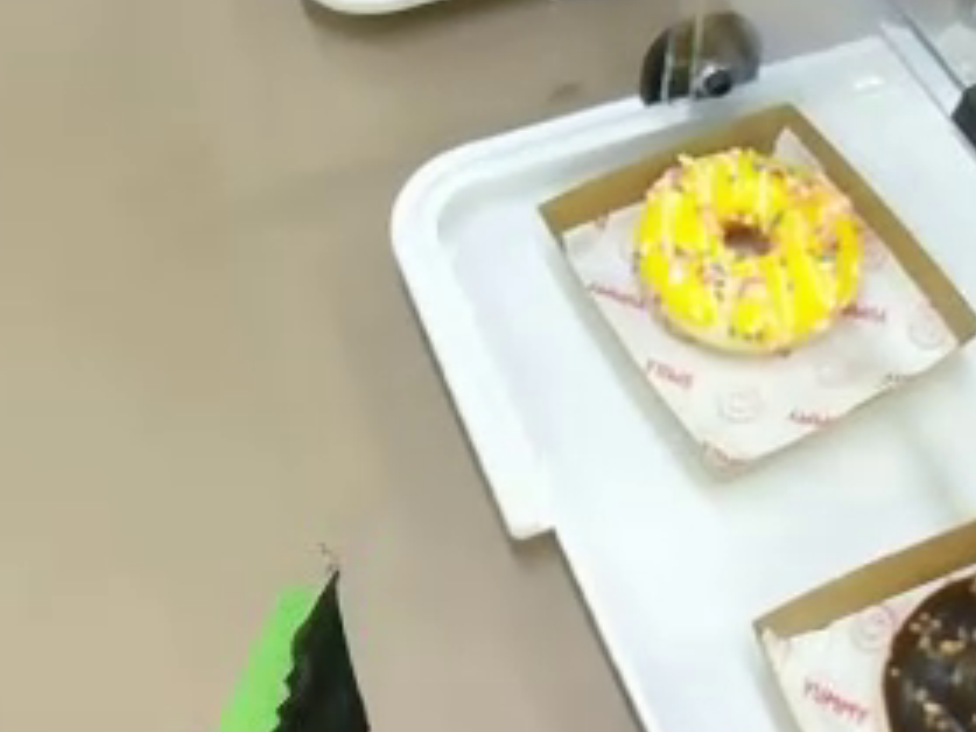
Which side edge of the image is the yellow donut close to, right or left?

Right.

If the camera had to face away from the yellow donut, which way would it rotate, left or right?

Left.

